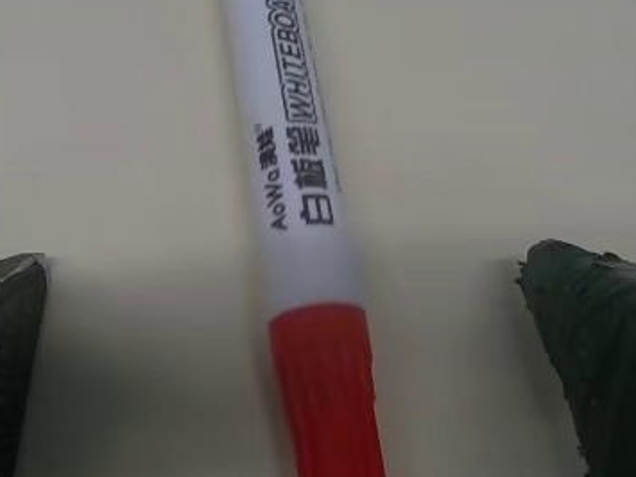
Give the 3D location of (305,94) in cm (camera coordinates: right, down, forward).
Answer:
(-0.2, -2.3, 11.4)

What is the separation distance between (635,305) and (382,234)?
4.7 cm

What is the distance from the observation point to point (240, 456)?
0.325 feet

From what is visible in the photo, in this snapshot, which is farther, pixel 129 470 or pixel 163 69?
pixel 163 69

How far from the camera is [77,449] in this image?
0.095 m

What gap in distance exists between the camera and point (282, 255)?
0.337 ft

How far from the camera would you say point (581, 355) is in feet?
0.293

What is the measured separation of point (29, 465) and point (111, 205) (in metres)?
0.042

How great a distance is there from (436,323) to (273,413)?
2.9 cm

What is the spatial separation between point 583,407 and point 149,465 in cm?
5.5

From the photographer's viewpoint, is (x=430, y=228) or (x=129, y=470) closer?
(x=129, y=470)

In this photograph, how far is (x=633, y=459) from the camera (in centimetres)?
8.0

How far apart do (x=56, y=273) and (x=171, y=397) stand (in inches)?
1.03

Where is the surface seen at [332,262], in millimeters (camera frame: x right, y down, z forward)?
(2, 3, 103)

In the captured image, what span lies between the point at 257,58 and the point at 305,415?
0.057 meters

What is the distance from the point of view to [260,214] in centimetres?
10.7

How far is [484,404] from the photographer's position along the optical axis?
0.354 feet

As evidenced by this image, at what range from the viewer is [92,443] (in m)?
0.095

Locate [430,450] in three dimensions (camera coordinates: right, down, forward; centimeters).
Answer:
(1.6, 3.0, 10.4)

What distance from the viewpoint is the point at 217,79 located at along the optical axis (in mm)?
127
